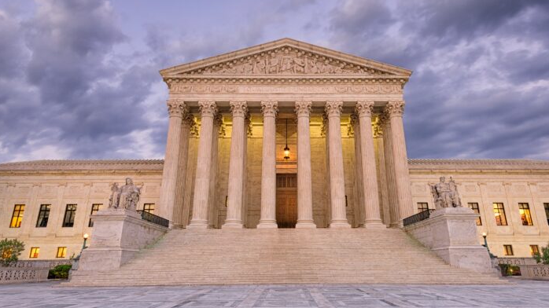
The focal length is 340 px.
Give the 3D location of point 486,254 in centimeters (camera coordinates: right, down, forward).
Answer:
(1037, 489, 1588)

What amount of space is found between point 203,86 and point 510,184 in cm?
3254

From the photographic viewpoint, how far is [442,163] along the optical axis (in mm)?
36380

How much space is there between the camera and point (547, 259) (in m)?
21.6

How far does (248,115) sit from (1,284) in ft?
64.1

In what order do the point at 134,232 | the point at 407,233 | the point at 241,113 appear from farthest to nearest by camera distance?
the point at 241,113 > the point at 407,233 > the point at 134,232

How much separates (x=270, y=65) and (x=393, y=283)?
2029cm

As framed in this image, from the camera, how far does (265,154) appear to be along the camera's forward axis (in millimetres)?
26331

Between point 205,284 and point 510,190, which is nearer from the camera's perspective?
point 205,284

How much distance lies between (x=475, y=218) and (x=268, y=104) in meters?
16.6

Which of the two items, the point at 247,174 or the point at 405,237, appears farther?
the point at 247,174

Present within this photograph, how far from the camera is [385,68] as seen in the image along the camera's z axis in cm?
2755

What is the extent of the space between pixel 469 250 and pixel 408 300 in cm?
1034

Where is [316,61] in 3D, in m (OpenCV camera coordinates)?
(3.60, -7.78, 28.68)

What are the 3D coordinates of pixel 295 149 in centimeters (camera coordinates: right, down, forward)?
(221, -43, 3472)

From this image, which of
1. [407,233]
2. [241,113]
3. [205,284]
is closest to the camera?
[205,284]

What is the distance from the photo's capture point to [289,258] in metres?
17.0

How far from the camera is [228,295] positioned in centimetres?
942

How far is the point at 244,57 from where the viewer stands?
28526 mm

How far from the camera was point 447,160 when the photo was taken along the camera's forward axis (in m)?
36.5

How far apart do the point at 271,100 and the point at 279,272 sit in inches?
621

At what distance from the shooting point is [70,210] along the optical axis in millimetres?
34811

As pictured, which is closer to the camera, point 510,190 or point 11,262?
point 11,262
